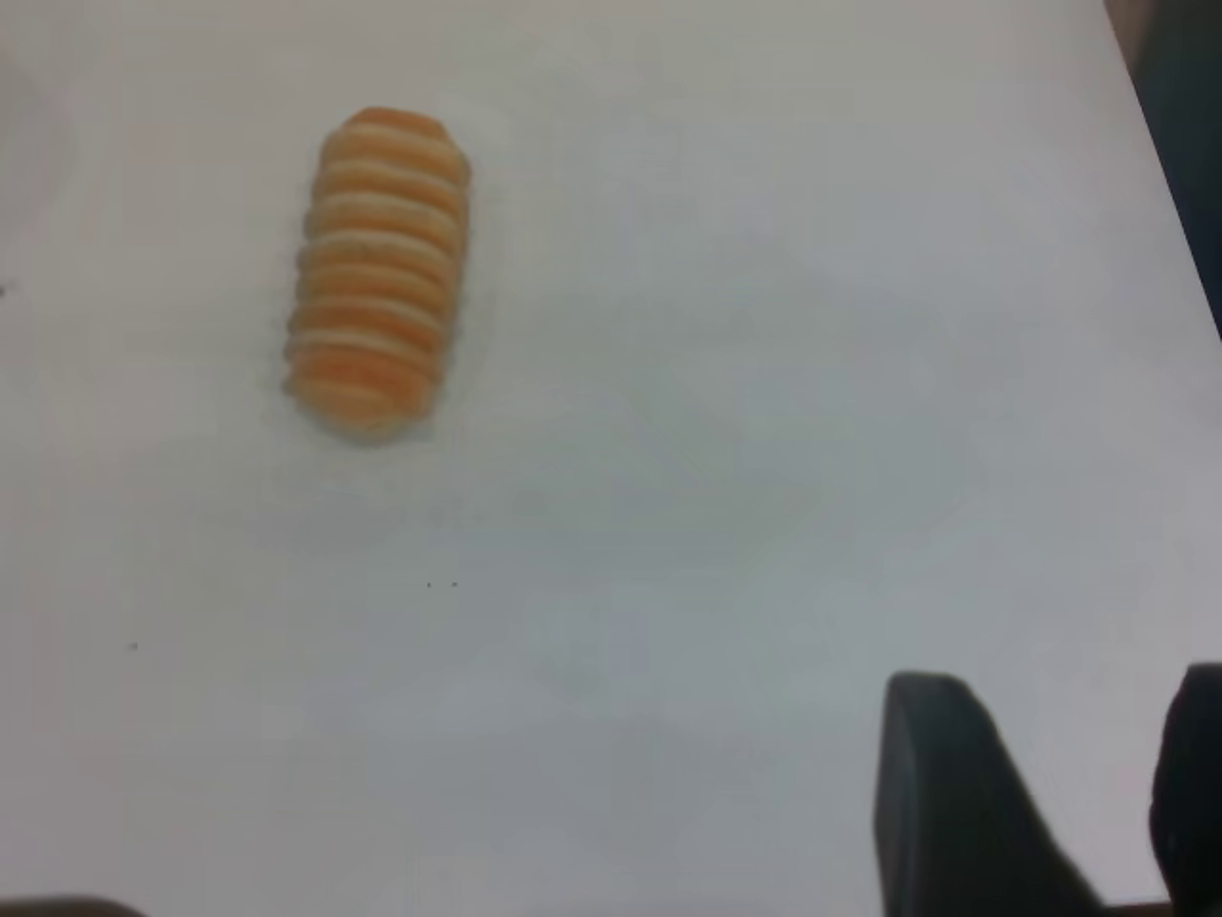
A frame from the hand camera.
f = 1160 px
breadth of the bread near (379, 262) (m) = 0.062
